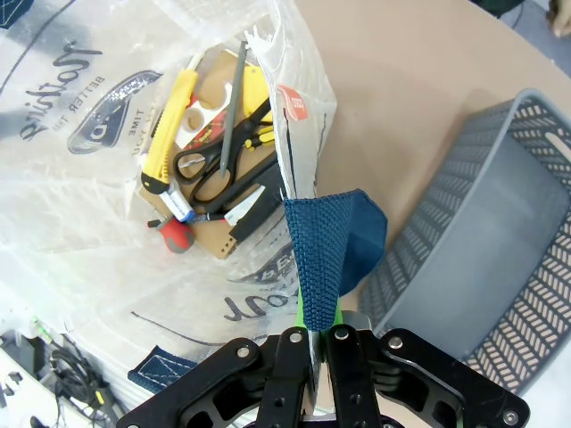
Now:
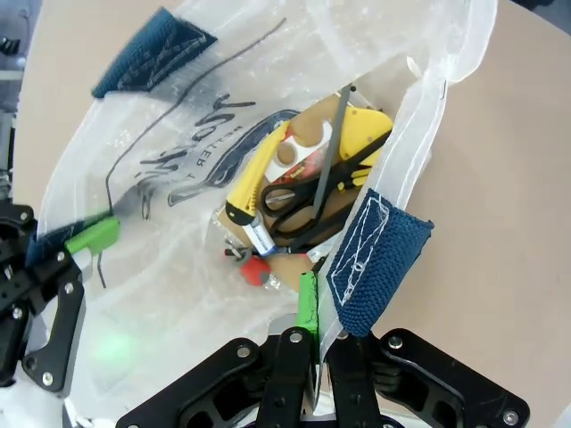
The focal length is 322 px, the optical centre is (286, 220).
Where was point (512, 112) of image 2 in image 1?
[444, 103]
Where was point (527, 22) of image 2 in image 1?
[477, 19]
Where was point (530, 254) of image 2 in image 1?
[452, 251]
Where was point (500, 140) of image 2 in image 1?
[428, 129]
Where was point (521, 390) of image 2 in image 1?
hidden
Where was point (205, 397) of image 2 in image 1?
on the gripper
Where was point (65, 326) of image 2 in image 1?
on the gripper
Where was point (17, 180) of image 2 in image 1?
out of view
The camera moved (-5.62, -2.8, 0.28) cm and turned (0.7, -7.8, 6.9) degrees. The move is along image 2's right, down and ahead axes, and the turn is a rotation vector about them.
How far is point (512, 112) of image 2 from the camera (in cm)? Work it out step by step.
Same point in image 1: (444, 103)
Lens distortion: too large to triangulate
Estimated depth ≈ 29.3 cm
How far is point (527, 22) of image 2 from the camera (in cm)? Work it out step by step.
Same point in image 1: (477, 19)
Lens distortion: too large to triangulate
Estimated depth ≈ 25.5 cm
